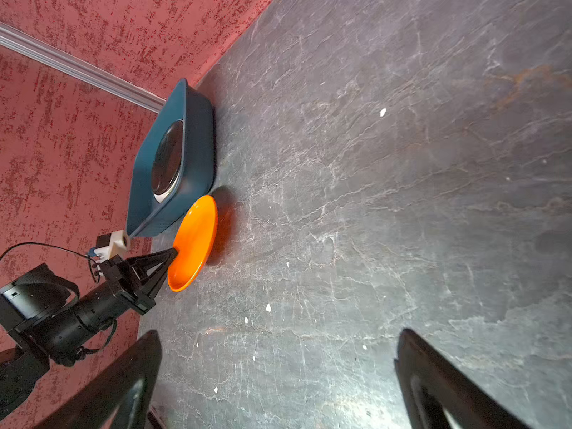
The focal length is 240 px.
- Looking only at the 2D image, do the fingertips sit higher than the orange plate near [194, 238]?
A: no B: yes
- A
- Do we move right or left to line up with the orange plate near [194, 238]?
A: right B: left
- B
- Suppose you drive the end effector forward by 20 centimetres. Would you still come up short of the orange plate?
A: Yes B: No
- A
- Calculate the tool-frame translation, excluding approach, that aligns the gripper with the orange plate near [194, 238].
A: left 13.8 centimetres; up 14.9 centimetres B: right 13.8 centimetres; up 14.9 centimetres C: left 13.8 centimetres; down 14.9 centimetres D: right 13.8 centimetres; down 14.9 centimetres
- C
